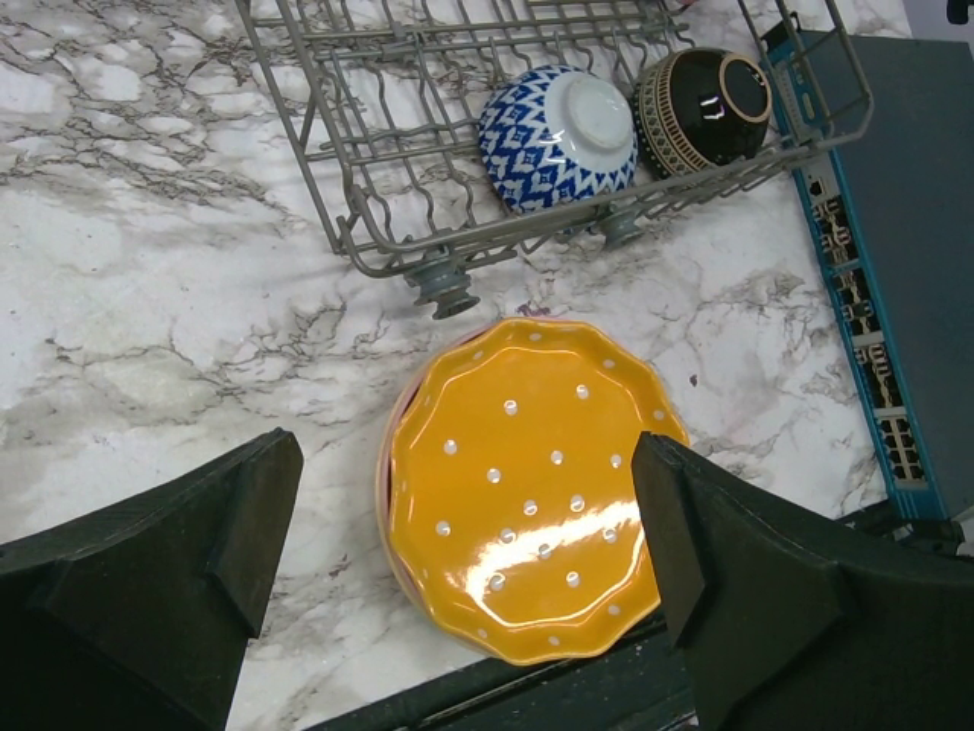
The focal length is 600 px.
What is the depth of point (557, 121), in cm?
36.7
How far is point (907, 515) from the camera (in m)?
0.53
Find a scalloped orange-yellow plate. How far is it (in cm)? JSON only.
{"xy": [519, 541], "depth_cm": 34.6}
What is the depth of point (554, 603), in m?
0.35
